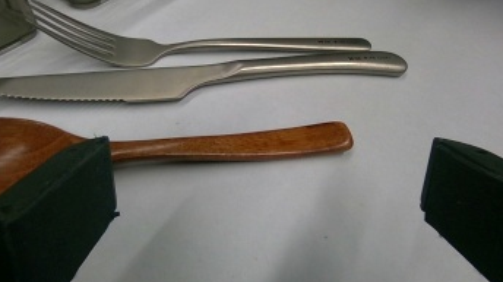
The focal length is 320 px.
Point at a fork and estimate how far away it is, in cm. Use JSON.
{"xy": [122, 50], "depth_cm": 16.9}
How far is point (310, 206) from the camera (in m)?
0.13
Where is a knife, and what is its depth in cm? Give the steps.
Pixel: (154, 84)
Edges: (0, 95), (405, 65)
Apparent size = sqrt((405 - 0)^2 + (95 - 65)^2) = 406 px
Real size: about 21.1 cm
Distance from the camera = focal length * real size / apparent size = 320 * 21.1 / 406 = 16.6 cm
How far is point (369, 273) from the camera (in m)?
0.12
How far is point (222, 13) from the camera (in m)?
0.21
